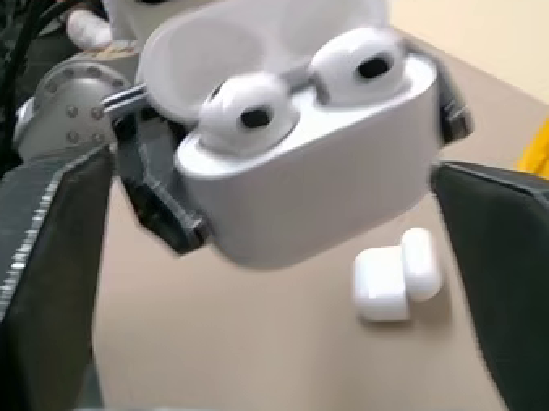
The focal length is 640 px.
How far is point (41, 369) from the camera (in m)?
0.068
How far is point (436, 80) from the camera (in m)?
0.127
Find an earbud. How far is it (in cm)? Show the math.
Pixel: (250, 114)
Endpoints: (201, 114), (297, 114)
Apparent size = 297 - 201 = 96 px
True size: about 1.8 cm
Depth = focal length * true size / apparent size = 640 * 1.8 / 96 = 12.0 cm
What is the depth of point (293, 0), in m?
0.129
